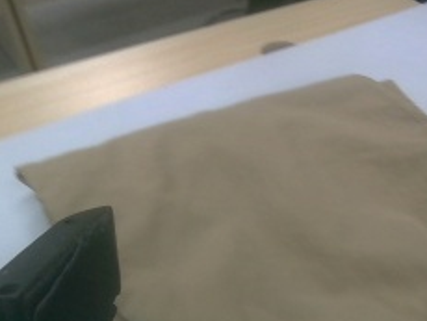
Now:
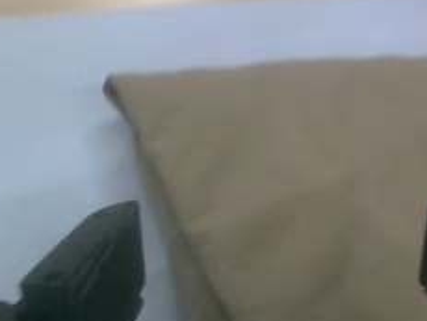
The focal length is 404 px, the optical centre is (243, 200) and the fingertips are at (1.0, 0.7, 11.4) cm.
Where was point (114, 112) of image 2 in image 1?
[28, 189]
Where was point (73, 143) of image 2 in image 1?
[3, 214]
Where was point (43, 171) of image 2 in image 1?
out of view
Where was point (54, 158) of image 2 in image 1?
out of view
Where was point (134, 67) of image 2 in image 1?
[31, 159]
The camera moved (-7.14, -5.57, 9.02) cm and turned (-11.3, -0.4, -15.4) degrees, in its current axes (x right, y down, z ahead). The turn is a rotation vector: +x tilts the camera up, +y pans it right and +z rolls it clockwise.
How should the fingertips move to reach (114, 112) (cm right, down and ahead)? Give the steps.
Match in image 1: (28, 189)
Lens distortion: small
Corrected for the turn = (28, 189) rotated by (11.3, 0.4, 15.4) degrees = (45, 50)
Parallax in x = 45 − 114 = -69 px
Pixels from centre = 45 − 243 = -198 px
Depth = (focal length × move right − pixels from centre × move ahead) / parallax = (404 × (-7.14) − (-198) × 9.02) / (-69) = (-2884.56 − (-1785.96)) / (-69) = -1098.6 / (-69) = 15.9 cm
Right of the camera = (x − centre x) × depth / focal length = (114 − 243) × 15.9 / 404 = -5.1 cm
Down from the camera = (y − centre y) × depth / focal length = (112 − 200) × 15.9 / 404 = -3.5 cm
From the fingertips = (right, down, depth) − fingertips = (-5.1, -3.5, 15.9) − (1.0, 0.7, 11.4) = (-6.1, -4.2, 4.5) cm
Between the fingers? no
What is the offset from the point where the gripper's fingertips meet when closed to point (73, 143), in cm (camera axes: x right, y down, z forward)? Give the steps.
Match in image 1: (3, 214)
Lens distortion: small
Corrected for the turn = (3, 214) rotated by (11.3, 0.4, 15.4) degrees = (16, 69)
Parallax in y = 69 − 143 = -74 px
Pixels from centre = 69 − 200 = -131 px
Depth = (focal length × move down − pixels from centre × move ahead) / parallax = (404 × (-5.57) − (-131) × 9.02) / (-74) = (-2250.28 − (-1181.62)) / (-74) = -1068.66 / (-74) = 14.4 cm
Right of the camera = (x − centre x) × depth / focal length = (73 − 243) × 14.4 / 404 = -6.1 cm
Down from the camera = (y − centre y) × depth / focal length = (143 − 200) × 14.4 / 404 = -2.0 cm
From the fingertips = (right, down, depth) − fingertips = (-6.1, -2.0, 14.4) − (1.0, 0.7, 11.4) = (-7.1, -2.7, 3.0) cm
Between the fingers? no
